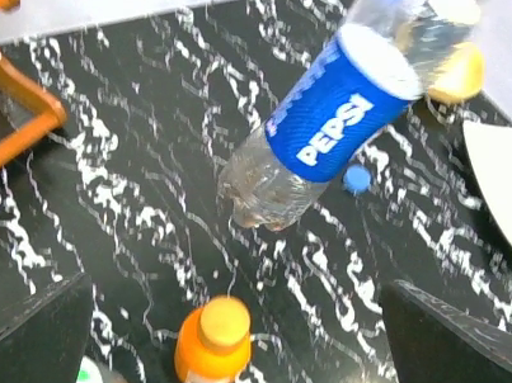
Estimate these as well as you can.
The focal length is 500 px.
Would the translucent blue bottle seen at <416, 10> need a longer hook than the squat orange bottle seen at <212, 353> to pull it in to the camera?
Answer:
No
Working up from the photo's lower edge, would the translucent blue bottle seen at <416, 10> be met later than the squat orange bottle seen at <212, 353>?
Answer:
Yes
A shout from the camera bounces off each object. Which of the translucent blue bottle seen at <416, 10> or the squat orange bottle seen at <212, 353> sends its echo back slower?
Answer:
The squat orange bottle
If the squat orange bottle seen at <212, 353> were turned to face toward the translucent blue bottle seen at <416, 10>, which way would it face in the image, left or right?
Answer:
Right
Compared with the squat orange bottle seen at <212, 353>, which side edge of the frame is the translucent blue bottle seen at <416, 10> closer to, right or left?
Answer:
Right
